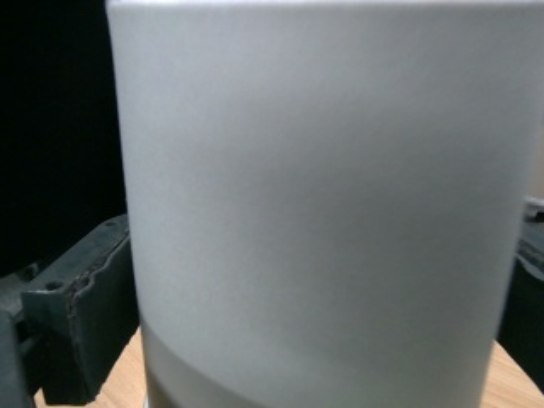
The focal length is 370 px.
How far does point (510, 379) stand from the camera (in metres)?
0.379

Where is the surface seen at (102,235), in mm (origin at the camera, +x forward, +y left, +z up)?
(83, 38, -7)

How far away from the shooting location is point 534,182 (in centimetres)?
129.8

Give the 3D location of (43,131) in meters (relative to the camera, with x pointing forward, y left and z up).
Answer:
(1.050, 0.651, 0.206)

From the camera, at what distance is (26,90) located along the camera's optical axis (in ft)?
3.258

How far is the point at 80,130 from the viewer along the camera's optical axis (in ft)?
3.643

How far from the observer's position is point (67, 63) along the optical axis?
3.376 ft

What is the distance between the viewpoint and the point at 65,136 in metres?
1.092

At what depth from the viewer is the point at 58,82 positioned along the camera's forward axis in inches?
40.62

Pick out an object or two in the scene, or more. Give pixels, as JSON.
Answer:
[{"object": "cup", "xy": [330, 196]}]

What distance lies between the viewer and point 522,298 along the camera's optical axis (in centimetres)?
7.4
